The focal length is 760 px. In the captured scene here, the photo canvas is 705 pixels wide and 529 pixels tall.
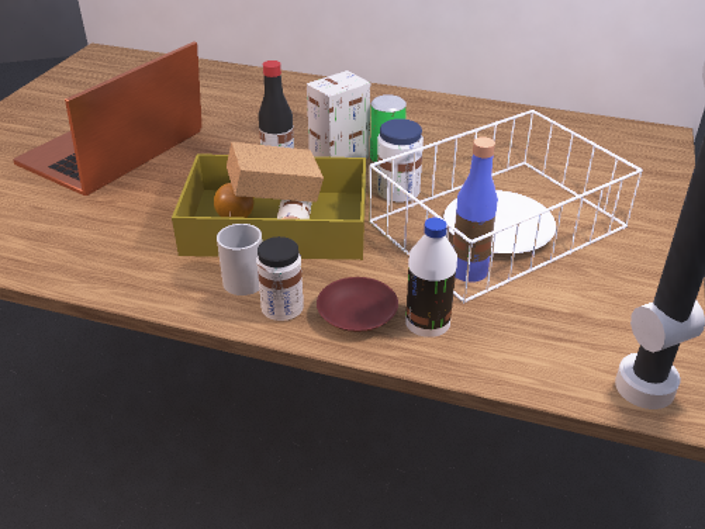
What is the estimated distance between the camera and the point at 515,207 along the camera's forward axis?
4.372ft

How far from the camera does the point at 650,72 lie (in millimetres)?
1549

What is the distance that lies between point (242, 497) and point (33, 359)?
73.5cm

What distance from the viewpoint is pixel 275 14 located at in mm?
1739

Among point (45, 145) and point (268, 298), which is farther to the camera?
point (45, 145)

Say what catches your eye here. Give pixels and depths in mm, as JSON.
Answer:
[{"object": "laptop", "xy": [123, 124], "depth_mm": 1374}, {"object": "box", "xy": [339, 116], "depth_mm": 1384}, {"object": "jar", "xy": [394, 145], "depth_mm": 1290}]

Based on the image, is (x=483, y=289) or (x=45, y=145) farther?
(x=45, y=145)

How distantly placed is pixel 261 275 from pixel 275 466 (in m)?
0.804

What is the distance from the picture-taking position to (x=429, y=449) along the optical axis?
69.59 inches

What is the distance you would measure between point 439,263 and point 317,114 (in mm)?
512

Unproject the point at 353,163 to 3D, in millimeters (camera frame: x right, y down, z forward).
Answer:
(3, -179, 1343)

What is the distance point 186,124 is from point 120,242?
356mm

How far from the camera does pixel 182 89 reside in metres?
1.466

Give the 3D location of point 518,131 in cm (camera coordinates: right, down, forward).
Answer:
(34.8, -27.9, 157.6)

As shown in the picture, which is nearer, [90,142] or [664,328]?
[664,328]

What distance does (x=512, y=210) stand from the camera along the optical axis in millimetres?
1331

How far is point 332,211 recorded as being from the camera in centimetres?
133.3

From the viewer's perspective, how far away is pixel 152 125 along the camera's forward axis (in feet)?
4.726
